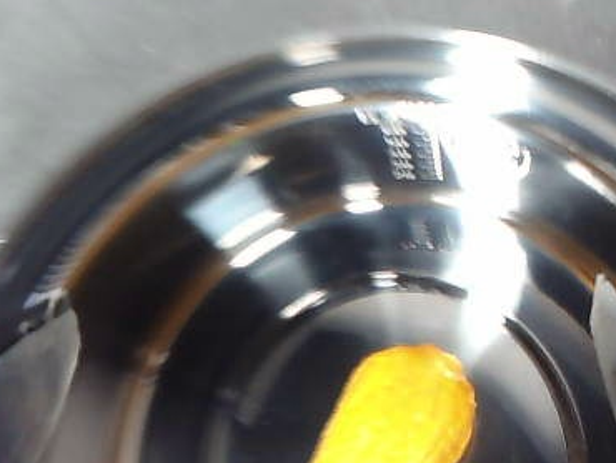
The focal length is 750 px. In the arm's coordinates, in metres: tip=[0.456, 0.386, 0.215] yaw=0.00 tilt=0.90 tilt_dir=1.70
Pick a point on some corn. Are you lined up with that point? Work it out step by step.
Corn: at (395, 430)
Where the gripper would land if lowered straight down: (395, 429)
Gap right in the picture ≈ 0.000 m
Gap up in the picture ≈ 0.000 m
Picture right, in the arm's axes = (cos(yaw), sin(yaw)) = (cos(0.00), sin(0.00)) = (1.000, 0.000)
Picture up, in the arm's axes = (-sin(yaw), cos(yaw)) = (0.000, 1.000)
Move = gap right × picture right + gap up × picture up = 0.000 × (1.000, 0.000) + 0.000 × (0.000, 1.000) = (0.000, 0.000) m
New position = tip + move = (0.456, 0.386) + (0.000, 0.000) = (0.456, 0.386) m
Length of the move = √(0.000² + 0.000²) = 0.000 m
Lined up (within 0.02 m)? 0.000 < 0.02, so yes
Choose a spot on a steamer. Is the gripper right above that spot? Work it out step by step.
Steamer: at (460, 72)
Where the gripper would land if lowered straight down: (395, 429)
Gap right in the picture ≈ 0.027 m
Gap up in the picture ≈ 0.091 m
Picture right, in the arm's axes = (cos(yaw), sin(yaw)) = (cos(0.00), sin(0.00)) = (1.000, 0.000)
Picture up, in the arm's axes = (-sin(yaw), cos(yaw)) = (0.000, 1.000)
Move = gap right × picture right + gap up × picture up = 0.027 × (1.000, 0.000) + 0.091 × (0.000, 1.000) = (0.027, 0.091) m
New position = tip + move = (0.456, 0.386) + (0.027, 0.091) = (0.483, 0.477) m
Length of the move = √(0.027² + 0.091²) = 0.095 m
Lined up (within 0.02 m)? 0.095 ≥ 0.02, so no
